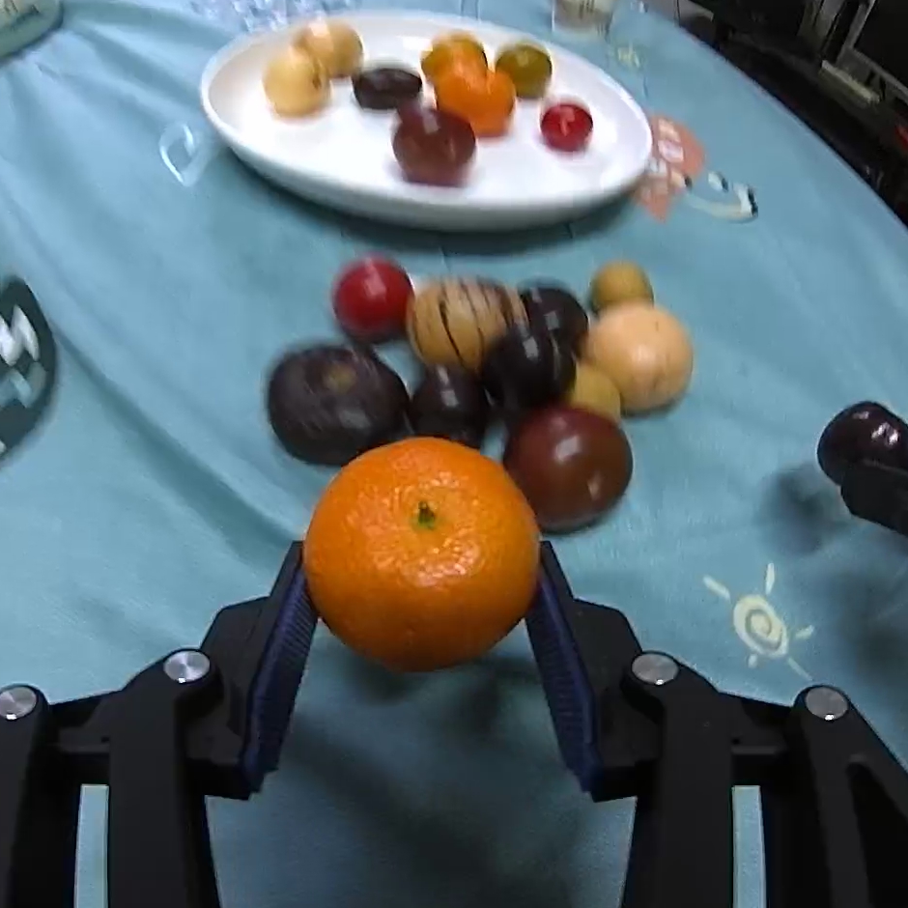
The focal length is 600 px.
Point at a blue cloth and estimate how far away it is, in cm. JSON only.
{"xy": [420, 878], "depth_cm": 11.8}
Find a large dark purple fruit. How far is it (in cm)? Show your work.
Pixel: (334, 403)
Edge pixels: (268, 405), (406, 405)
Apparent span = 406 − 268 = 138 px
Real span ≈ 4.4 cm
Distance from the camera = focal length × real span ÷ apparent span = 600 × 4.4 ÷ 138 = 19.1 cm
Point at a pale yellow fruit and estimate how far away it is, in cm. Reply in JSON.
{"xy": [636, 342], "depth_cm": 20.6}
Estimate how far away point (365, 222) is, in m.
0.264
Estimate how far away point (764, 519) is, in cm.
19.5
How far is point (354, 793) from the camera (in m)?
0.131
